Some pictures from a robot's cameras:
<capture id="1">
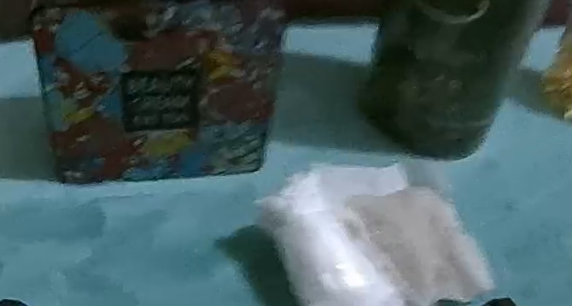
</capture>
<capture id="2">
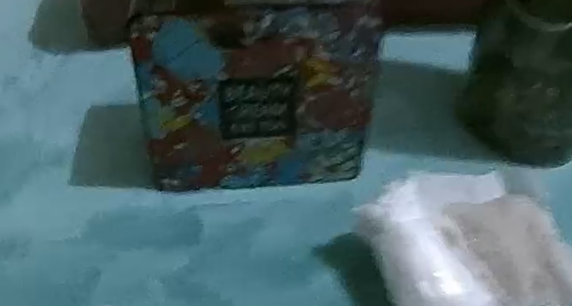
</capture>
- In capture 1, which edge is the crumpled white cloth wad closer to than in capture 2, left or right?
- left
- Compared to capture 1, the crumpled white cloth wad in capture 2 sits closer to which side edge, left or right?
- right
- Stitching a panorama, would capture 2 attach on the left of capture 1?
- yes
